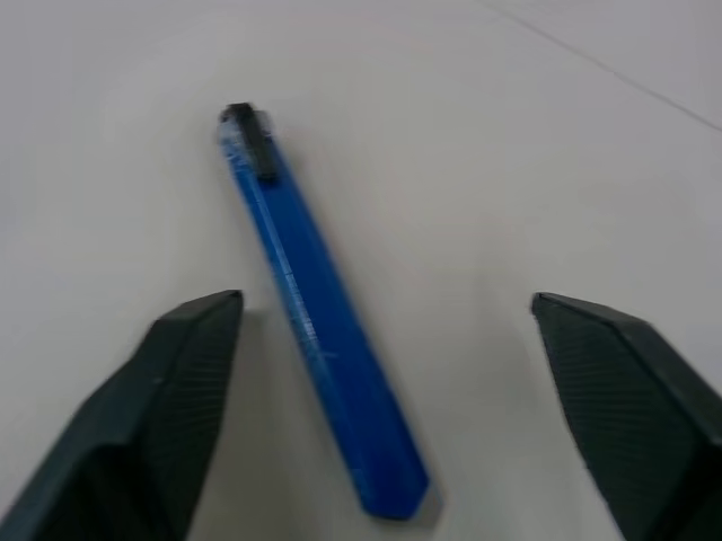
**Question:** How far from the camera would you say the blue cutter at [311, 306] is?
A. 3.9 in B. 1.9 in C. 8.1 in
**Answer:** A

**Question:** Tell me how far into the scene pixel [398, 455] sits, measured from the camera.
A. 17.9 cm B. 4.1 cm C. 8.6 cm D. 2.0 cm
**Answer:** C

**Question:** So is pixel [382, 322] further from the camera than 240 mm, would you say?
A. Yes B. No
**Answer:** B

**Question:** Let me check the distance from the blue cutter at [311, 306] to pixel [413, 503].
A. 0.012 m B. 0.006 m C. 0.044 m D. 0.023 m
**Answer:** C

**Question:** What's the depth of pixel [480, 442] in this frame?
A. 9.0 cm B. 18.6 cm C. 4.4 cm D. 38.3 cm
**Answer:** A

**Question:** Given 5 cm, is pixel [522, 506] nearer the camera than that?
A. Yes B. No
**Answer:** B

